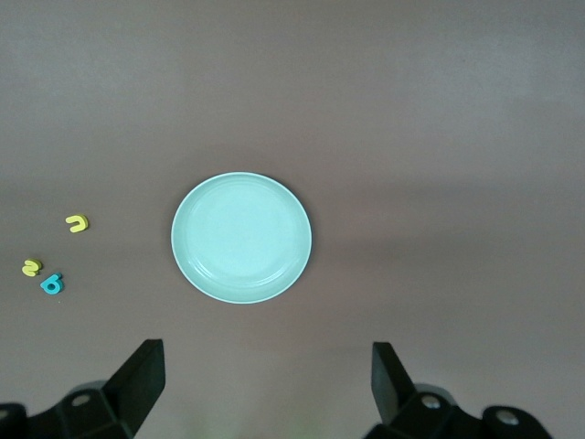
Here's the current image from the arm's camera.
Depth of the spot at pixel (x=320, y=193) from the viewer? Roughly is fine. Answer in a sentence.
The depth of the spot at pixel (x=320, y=193) is 51 cm.
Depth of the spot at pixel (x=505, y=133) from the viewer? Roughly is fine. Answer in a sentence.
The depth of the spot at pixel (x=505, y=133) is 50 cm.
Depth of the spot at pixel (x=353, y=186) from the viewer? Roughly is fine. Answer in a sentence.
The depth of the spot at pixel (x=353, y=186) is 51 cm.
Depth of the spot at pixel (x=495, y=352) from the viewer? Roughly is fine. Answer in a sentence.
The depth of the spot at pixel (x=495, y=352) is 61 cm.
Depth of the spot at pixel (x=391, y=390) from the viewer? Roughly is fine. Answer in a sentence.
The depth of the spot at pixel (x=391, y=390) is 12 cm.
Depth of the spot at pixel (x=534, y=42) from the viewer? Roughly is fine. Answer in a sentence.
The depth of the spot at pixel (x=534, y=42) is 47 cm.
